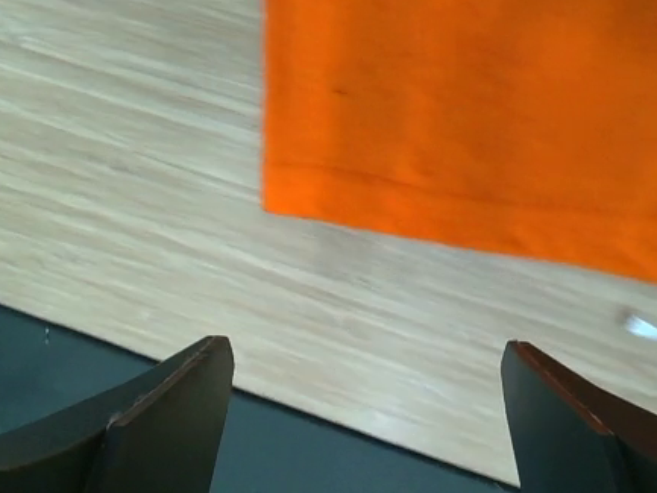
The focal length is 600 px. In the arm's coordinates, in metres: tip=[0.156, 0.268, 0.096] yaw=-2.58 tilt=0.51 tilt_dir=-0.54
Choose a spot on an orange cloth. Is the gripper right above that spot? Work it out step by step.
Orange cloth: at (622, 97)
Where the gripper would land: (423, 241)
Offset right in the image: about 0.063 m
Offset up in the image: about 0.055 m
Image right, in the arm's axes = (cos(yaw), sin(yaw)) = (cos(-2.58), sin(-2.58)) = (-0.846, -0.533)
Image up, in the arm's axes = (-sin(yaw), cos(yaw)) = (0.533, -0.846)
Move = offset right * image right + offset up * image up = 0.063 * (-0.846, -0.533) + 0.055 * (0.533, -0.846) = (-0.024, -0.080) m
Target = tip + move = (0.156, 0.268) + (-0.024, -0.080) = (0.132, 0.188) m
Length of the move = sqrt((-0.024)^2 + (-0.080)^2) = 0.084 m
Lined up (within 0.02 m)? 0.084 >= 0.02, so no
